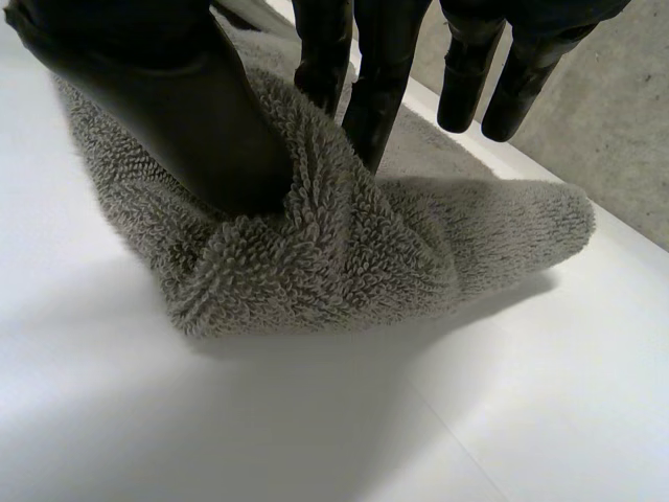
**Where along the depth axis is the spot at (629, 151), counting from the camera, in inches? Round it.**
About 21 in from the camera.

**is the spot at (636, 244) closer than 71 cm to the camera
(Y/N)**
Y

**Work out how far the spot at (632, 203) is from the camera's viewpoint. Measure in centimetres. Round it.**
Around 53 cm.

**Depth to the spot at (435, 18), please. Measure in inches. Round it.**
Depth: 27 in.

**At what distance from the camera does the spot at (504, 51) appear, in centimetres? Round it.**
Its depth is about 62 cm.

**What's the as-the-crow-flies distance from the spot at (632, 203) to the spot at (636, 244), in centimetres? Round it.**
roughly 10 cm

